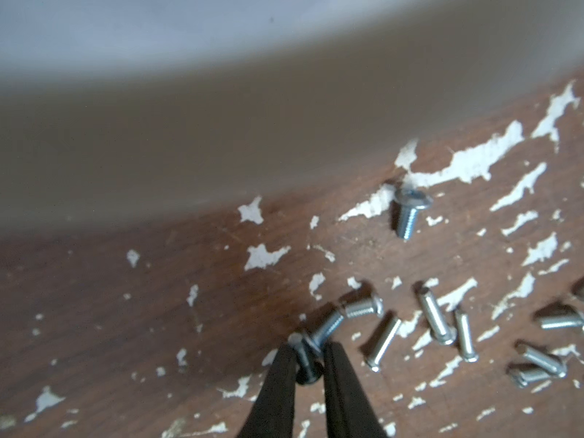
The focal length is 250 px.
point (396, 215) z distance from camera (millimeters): 83
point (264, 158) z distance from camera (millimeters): 73
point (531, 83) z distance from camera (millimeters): 73
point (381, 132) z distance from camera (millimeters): 74
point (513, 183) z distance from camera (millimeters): 84
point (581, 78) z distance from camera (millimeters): 74
